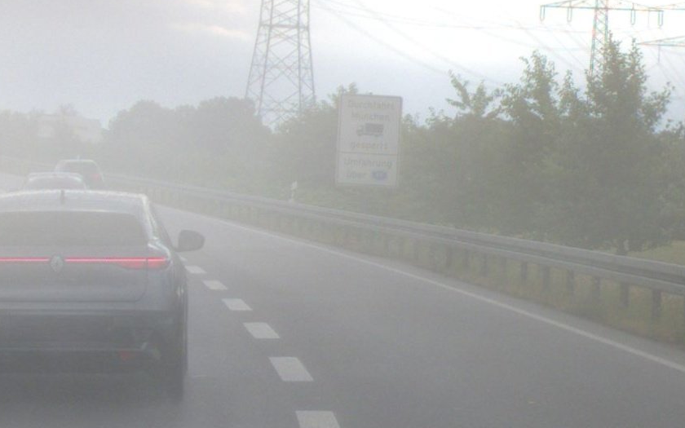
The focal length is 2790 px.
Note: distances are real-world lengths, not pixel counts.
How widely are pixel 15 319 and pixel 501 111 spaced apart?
6090 cm

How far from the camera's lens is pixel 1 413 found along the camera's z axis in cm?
1849

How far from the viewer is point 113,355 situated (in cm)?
1845

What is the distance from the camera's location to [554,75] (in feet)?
231

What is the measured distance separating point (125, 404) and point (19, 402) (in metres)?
0.71

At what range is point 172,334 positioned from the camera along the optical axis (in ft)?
60.8

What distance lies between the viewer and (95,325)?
18.4 m

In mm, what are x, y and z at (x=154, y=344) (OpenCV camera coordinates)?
(-1245, 860, 18494)

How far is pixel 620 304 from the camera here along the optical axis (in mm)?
32979

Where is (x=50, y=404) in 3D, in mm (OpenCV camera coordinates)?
(-1936, 1256, 18513)

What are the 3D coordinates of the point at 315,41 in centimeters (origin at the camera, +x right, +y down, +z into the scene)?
(-66, -430, 7004)

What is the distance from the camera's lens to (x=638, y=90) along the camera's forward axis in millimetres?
58710

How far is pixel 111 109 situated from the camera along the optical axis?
18.5 m

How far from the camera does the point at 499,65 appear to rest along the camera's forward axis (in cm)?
7027
